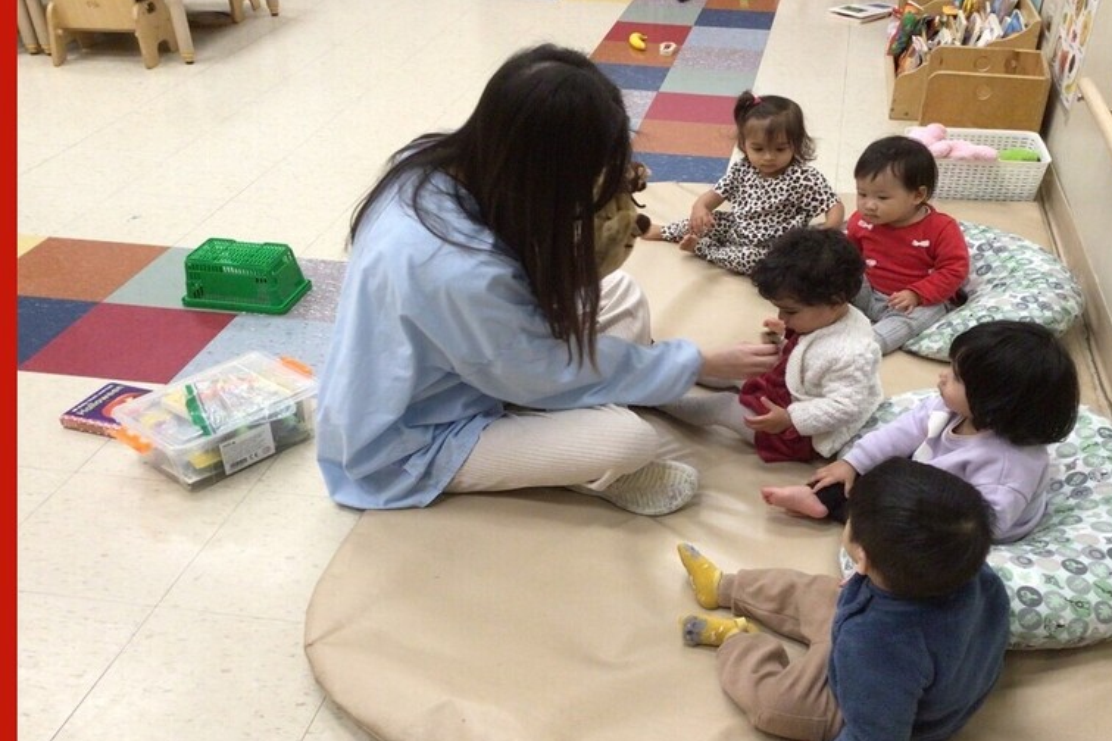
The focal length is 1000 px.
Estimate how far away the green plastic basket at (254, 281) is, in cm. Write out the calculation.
Endpoints: (184, 272), (310, 282)
True size ≈ 31.2 cm
Size in the image = sqrt((310 - 184)^2 + (282 - 272)^2) = 126 px
Depth = focal length * true size / size in the image = 1000 * 31.2 / 126 = 247.6 cm
